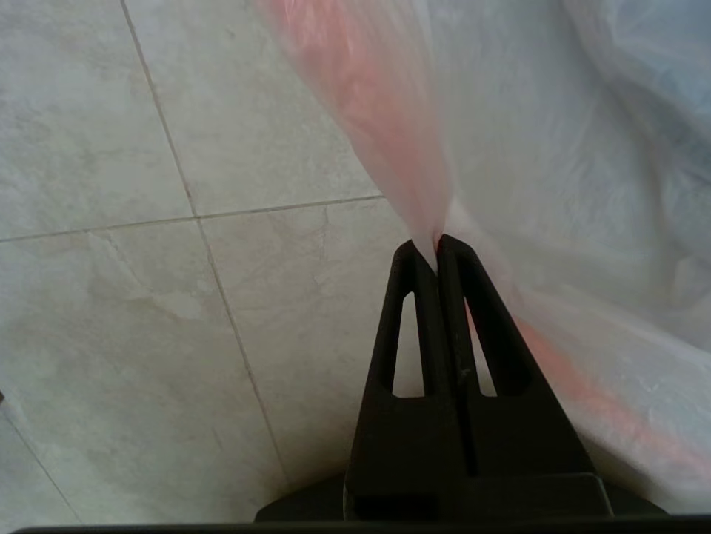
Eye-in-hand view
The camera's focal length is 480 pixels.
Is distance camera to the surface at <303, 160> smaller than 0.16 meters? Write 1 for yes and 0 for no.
0
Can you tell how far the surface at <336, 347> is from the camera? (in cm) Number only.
48.3
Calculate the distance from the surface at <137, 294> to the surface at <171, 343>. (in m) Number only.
0.060
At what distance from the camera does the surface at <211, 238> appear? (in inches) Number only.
17.4
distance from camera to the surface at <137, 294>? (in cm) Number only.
48.1
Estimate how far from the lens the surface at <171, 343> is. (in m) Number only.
0.504
